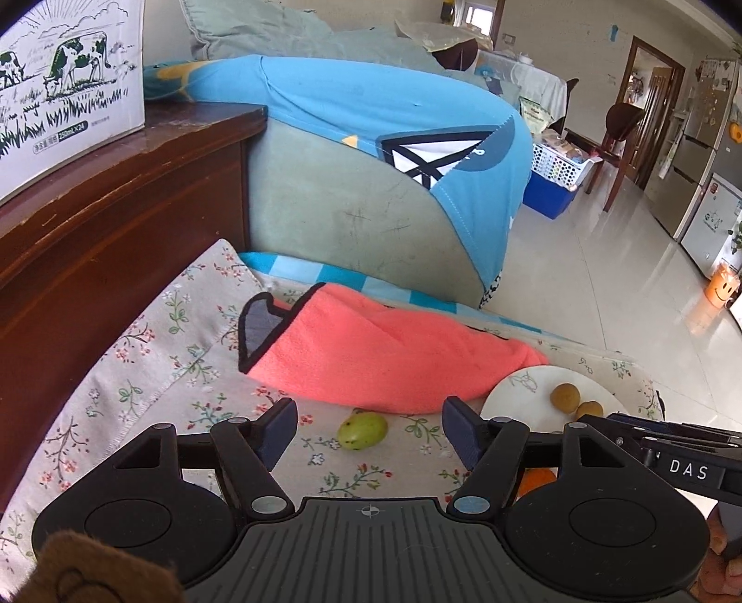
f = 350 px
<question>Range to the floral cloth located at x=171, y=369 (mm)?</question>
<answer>265 millimeters</answer>
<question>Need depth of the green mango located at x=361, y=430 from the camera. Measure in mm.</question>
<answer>240 millimeters</answer>
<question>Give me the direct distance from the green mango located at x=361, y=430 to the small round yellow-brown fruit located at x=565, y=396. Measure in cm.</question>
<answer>19.2 centimeters</answer>
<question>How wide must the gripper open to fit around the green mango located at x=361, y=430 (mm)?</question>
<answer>35 millimeters</answer>
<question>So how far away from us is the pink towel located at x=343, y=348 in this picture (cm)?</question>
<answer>28.7 centimeters</answer>
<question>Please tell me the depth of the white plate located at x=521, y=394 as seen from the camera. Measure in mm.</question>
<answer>295 millimeters</answer>
